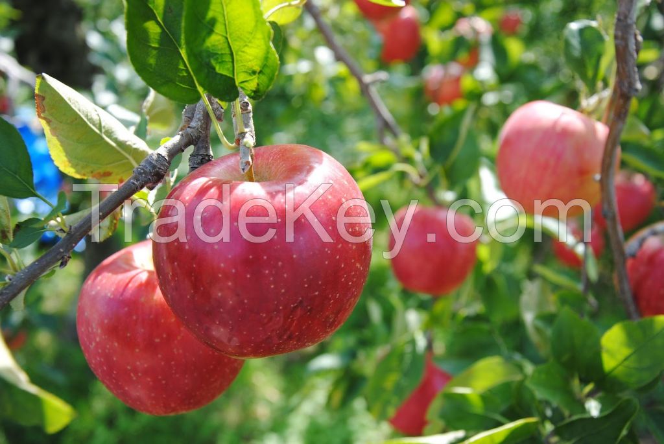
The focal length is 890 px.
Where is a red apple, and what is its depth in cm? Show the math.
Position in the image: (273, 264)
Opposite edges: (174, 310), (359, 190)
Span in the image = sqrt((359 - 174)**2 + (310 - 190)**2) = 221 px
Actual span ~ 8.1 cm
Depth = focal length * actual span / span in the image = 890 * 8.1 / 221 = 32.6 cm
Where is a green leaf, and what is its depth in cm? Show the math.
Position in the image: (85, 135)
Opposite edges: (35, 90), (130, 175)
Span in the image = sqrt((130 - 35)**2 + (175 - 90)**2) = 127 px
Actual span ~ 5.3 cm
Depth = focal length * actual span / span in the image = 890 * 5.3 / 127 = 37.1 cm
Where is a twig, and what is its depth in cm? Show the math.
Position in the image: (245, 134)
Opposite edges: (241, 89), (249, 181)
Span in the image = sqrt((249 - 241)**2 + (181 - 89)**2) = 92 px
Actual span ~ 3.4 cm
Depth = focal length * actual span / span in the image = 890 * 3.4 / 92 = 32.9 cm
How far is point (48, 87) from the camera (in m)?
0.350
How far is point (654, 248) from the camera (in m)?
0.505
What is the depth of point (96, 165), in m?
0.377
